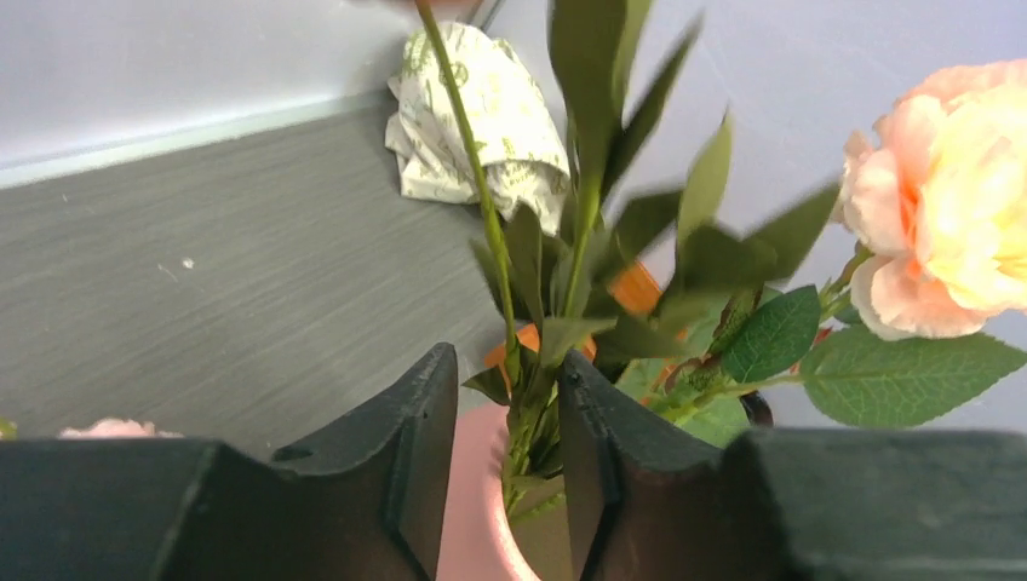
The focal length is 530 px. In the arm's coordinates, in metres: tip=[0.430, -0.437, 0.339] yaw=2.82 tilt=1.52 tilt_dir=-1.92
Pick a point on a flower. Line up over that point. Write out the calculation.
Flower: at (931, 199)
Going straight down, the gripper lands at: (281, 546)
Gap right in the picture ≈ 0.074 m
Gap up in the picture ≈ 0.024 m
Picture right, in the arm's axes = (cos(yaw), sin(yaw)) = (cos(2.82), sin(2.82)) = (-0.949, 0.316)
Picture up, in the arm's axes = (-sin(yaw), cos(yaw)) = (-0.316, -0.949)
Move = gap right × picture right + gap up × picture up = 0.074 × (-0.949, 0.316) + 0.024 × (-0.316, -0.949) = (-0.078, 0.001) m
Target = tip + move = (0.430, -0.437) + (-0.078, 0.001) = (0.352, -0.436) m
Distance to move = √((-0.078)² + 0.001²) = 0.078 m
Lined up before moving (within 0.02 m)? 0.078 ≥ 0.02, so no
